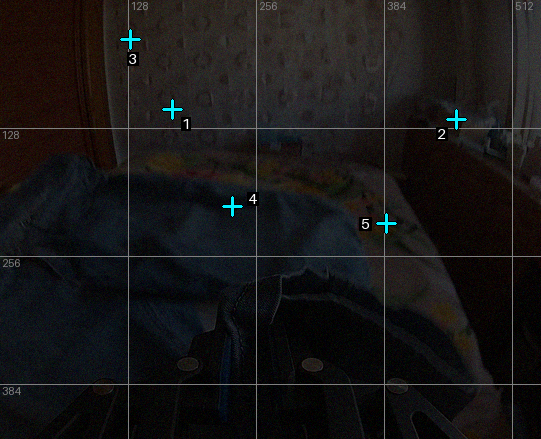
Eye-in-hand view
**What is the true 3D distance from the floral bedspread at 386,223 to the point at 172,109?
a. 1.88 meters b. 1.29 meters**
a. 1.88 meters

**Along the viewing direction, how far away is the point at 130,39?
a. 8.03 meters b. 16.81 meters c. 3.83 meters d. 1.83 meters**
d. 1.83 meters

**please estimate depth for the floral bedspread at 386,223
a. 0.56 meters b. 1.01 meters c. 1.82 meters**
b. 1.01 meters

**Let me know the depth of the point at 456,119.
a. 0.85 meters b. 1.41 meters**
b. 1.41 meters

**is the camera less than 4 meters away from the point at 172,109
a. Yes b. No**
a. Yes

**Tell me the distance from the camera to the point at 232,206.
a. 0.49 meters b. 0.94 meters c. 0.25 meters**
a. 0.49 meters

